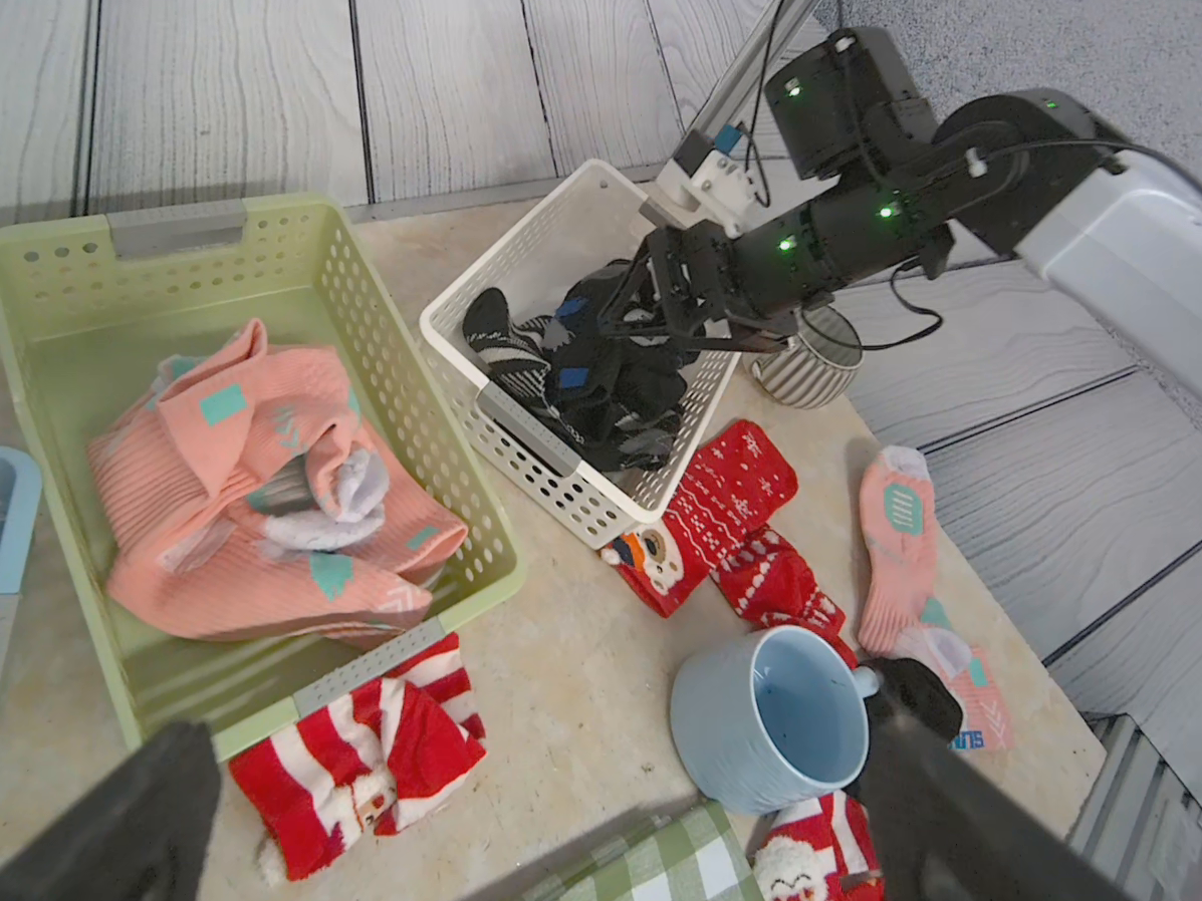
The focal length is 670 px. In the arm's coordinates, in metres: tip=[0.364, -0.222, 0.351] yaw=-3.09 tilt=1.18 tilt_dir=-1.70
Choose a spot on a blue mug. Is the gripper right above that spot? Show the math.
Blue mug: at (713, 726)
Spot straight below the gripper: (261, 877)
Offset right in the picture ≈ 0.253 m
Offset up in the picture ≈ 0.074 m
Picture right, in the arm's axes = (cos(yaw), sin(yaw)) = (cos(-3.09), sin(-3.09)) = (-0.999, -0.052)
Picture up, in the arm's axes = (-sin(yaw), cos(yaw)) = (0.052, -0.999)
Move = offset right × picture right + offset up × picture up = 0.253 × (-0.999, -0.052) + 0.074 × (0.052, -0.999) = (-0.249, -0.087) m
Target = tip + move = (0.364, -0.222) + (-0.249, -0.087) = (0.115, -0.309) m
Distance to move = √((-0.249)² + (-0.087)²) = 0.264 m
Lined up (within 0.02 m)? 0.264 ≥ 0.02, so no
